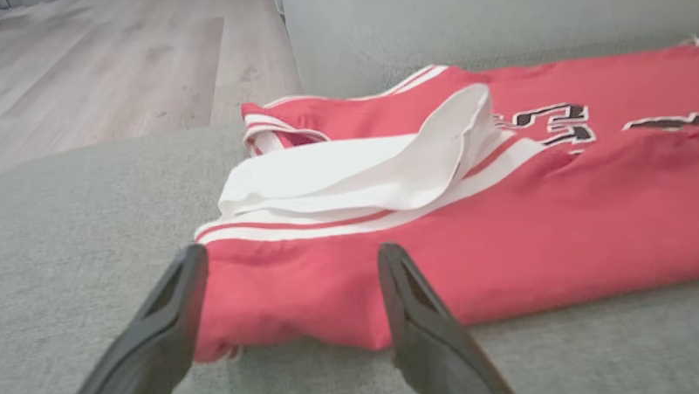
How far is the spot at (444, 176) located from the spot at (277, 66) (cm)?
136.6 cm
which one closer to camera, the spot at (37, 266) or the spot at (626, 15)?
the spot at (37, 266)
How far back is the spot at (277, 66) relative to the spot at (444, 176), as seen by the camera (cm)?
126.5 cm
